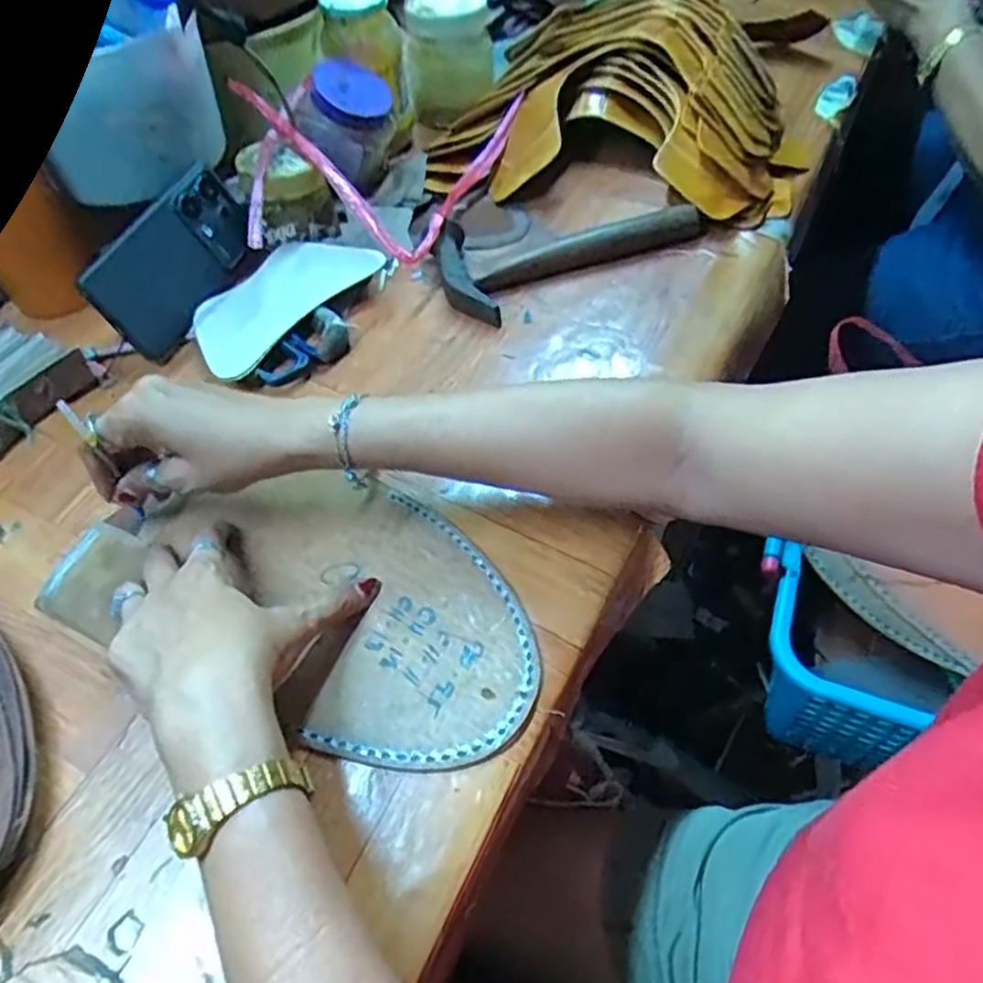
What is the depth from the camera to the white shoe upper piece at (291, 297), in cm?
57.6
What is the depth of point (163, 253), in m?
0.569
